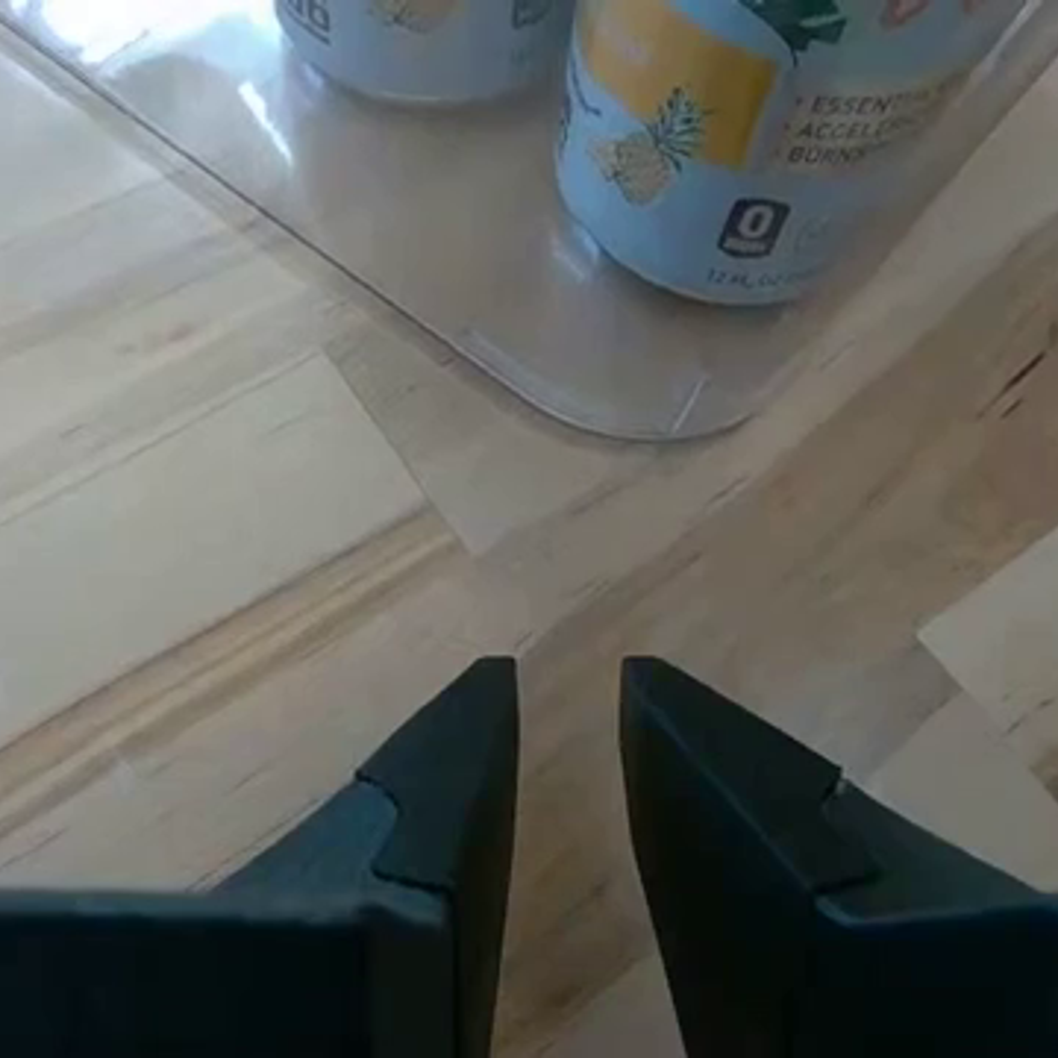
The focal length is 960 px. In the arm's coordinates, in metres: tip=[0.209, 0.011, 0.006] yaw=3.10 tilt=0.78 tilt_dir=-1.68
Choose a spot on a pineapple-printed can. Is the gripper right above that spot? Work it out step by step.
Pineapple-printed can: at (753, 104)
Spot straight below the gripper: (561, 741)
Error right in the image ≈ 0.019 m
Error up in the image ≈ 0.067 m
Image right, in the arm's axes = (cos(yaw), sin(yaw)) = (cos(3.10), sin(3.10)) = (-0.999, 0.042)
Image up, in the arm's axes = (-sin(yaw), cos(yaw)) = (-0.042, -0.999)
Move = error right * image right + error up * image up = 0.019 * (-0.999, 0.042) + 0.067 * (-0.042, -0.999) = (-0.022, -0.066) m
New position = tip + move = (0.209, 0.011) + (-0.022, -0.066) = (0.187, -0.055) m
Distance to move = sqrt((-0.022)^2 + (-0.066)^2) = 0.070 m
Lined up (within 0.02 m)? 0.070 >= 0.02, so no
